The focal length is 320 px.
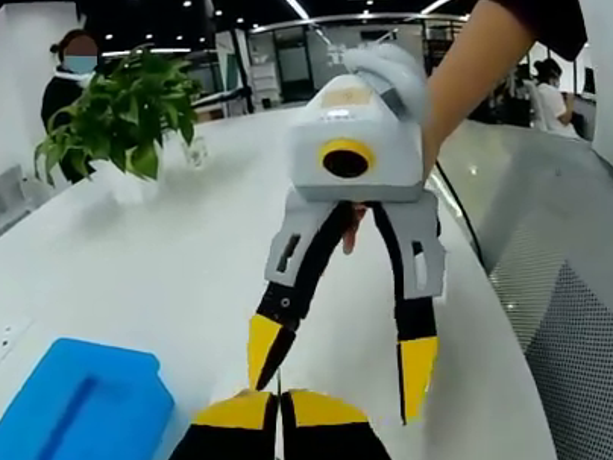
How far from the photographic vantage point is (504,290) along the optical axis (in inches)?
12.32

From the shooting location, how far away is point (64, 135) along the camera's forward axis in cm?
49.3

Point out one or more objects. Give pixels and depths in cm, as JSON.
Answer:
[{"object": "container", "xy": [72, 436], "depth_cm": 16.8}, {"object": "potted plant", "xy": [122, 119], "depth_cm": 51.5}, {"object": "person", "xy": [75, 61], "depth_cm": 107.1}]

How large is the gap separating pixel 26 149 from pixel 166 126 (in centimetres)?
270.4

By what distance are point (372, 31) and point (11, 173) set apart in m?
5.790

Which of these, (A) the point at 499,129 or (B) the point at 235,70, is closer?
(B) the point at 235,70

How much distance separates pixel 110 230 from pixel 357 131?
567 millimetres

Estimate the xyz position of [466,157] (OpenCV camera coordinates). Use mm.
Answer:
(1831, -838, 3266)

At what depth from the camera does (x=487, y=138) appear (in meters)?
3.899

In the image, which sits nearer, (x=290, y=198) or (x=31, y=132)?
(x=290, y=198)

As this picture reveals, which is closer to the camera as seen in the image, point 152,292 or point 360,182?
point 360,182

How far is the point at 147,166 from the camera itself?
559mm

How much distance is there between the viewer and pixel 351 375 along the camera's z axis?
0.227m

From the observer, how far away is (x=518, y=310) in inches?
11.40

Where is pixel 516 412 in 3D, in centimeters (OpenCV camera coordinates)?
(15.7, 12.7, 16.7)

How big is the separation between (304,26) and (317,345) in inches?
236.28

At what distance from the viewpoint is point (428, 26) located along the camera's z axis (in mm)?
4830

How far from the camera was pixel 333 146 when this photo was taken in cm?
14.8
